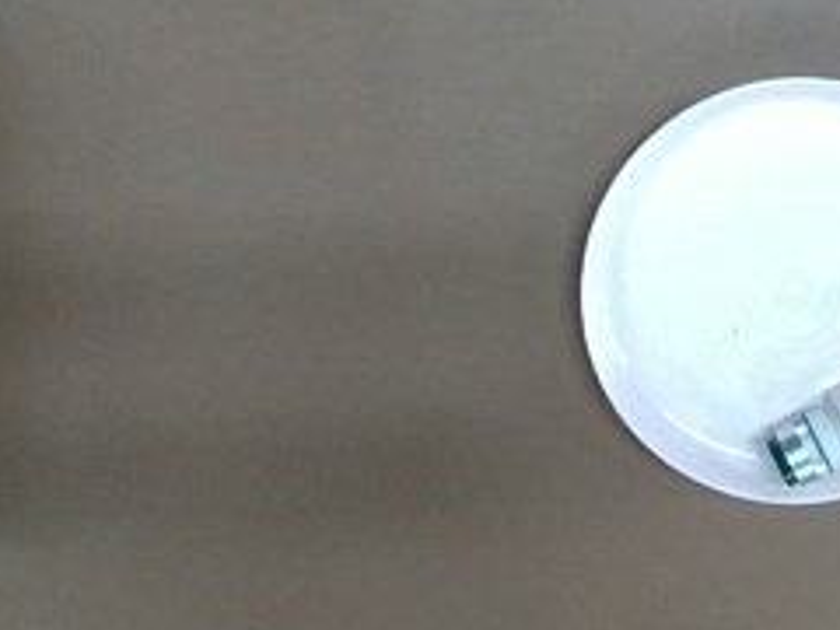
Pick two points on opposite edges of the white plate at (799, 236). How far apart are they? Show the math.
Physical size: about 18.3 cm
Opposite edges: (798, 78), (798, 502)
Apparent size = 502 - 78 = 424 px
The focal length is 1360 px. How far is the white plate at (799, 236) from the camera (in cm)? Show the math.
Distance = focal length * physical size / apparent size = 1360 * 18.3 / 424 = 58.7 cm
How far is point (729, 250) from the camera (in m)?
0.59
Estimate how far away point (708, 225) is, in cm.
59.1
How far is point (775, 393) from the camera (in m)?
0.60
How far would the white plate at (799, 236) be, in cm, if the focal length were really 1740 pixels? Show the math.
Distance = focal length * physical size / apparent size = 1740 * 18.3 / 424 = 75.1 cm
